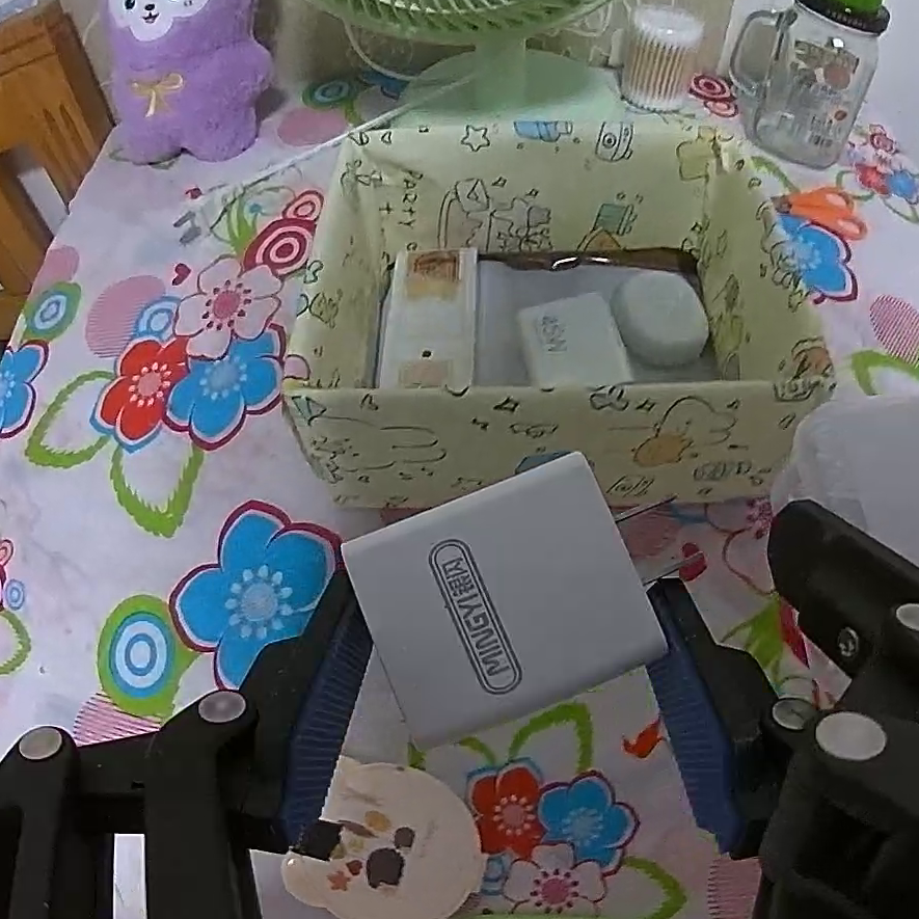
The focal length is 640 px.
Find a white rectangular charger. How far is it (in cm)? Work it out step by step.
Location: (575, 341)
Opposite edges: (522, 357), (620, 335)
Span in the image = sqrt((620 - 522)^2 + (357 - 335)^2) = 100 px
Real span: about 4.7 cm
Distance = focal length * real span / span in the image = 640 * 4.7 / 100 = 30.1 cm
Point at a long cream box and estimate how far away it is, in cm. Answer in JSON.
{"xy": [425, 320], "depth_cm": 30.6}
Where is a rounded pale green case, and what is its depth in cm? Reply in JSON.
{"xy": [664, 315], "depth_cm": 31.4}
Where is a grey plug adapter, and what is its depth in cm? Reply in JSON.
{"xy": [508, 611], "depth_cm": 10.0}
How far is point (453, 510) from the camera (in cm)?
10.6
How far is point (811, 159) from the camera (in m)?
0.42
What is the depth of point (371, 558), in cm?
10.2
